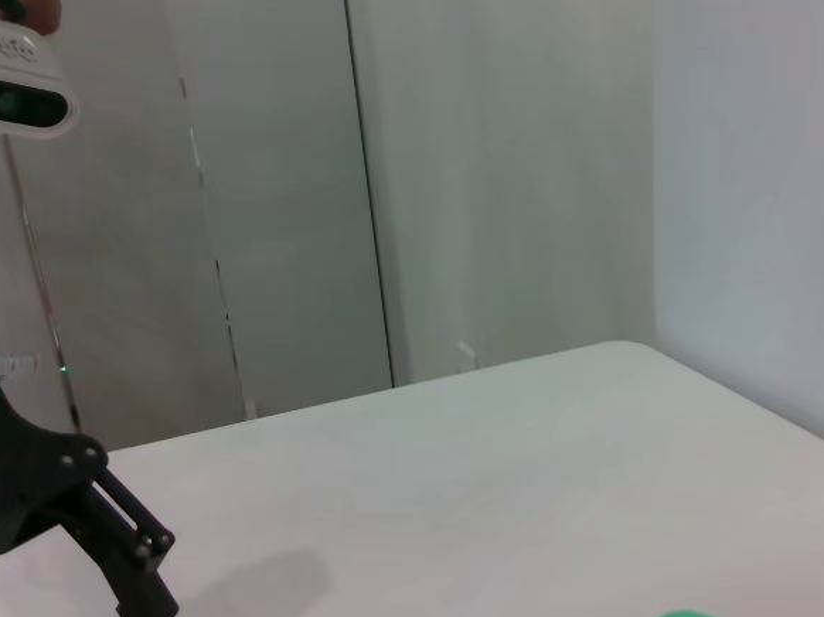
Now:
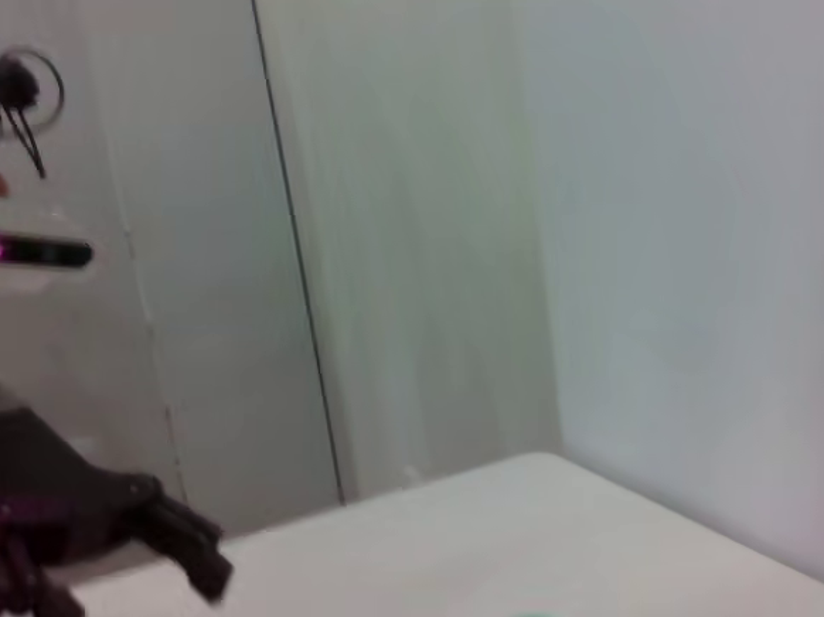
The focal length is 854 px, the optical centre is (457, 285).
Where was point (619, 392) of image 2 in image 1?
[742, 284]
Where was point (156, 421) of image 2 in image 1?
[205, 273]
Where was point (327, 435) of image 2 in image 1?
[380, 302]
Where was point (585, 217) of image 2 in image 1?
[727, 60]
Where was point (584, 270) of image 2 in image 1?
[714, 130]
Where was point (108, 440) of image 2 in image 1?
[156, 289]
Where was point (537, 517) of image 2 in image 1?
[627, 422]
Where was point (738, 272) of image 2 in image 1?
out of view
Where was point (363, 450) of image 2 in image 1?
[416, 321]
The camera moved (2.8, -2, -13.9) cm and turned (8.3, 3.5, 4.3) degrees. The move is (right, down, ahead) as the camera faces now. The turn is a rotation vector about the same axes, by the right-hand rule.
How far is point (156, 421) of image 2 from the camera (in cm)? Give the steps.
In image 1: (205, 273)
Lens distortion: small
With the camera's turn undone = (205, 273) rotated by (-8.3, -3.5, -4.3) degrees = (149, 420)
Disparity in x = 149 - 156 = -7 px, too small to triangulate
Depth ≈ 206.5 cm
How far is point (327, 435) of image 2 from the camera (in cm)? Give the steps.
In image 1: (380, 302)
Lens distortion: small
With the camera's turn undone = (380, 302) rotated by (-8.3, -3.5, -4.3) degrees = (332, 435)
Disparity in x = 332 - 327 = 5 px, too small to triangulate
Depth ≈ 222.2 cm
